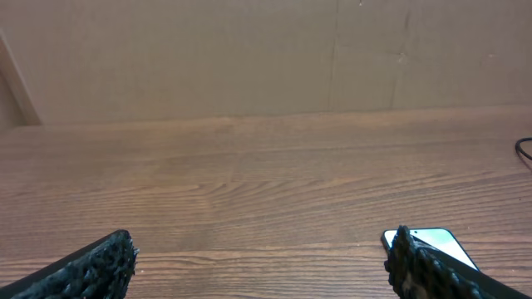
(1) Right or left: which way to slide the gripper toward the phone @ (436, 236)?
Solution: right
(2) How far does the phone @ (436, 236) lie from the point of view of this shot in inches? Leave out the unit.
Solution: 11.5
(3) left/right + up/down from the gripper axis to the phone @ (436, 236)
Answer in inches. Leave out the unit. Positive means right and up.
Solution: (7.3, -5.5)
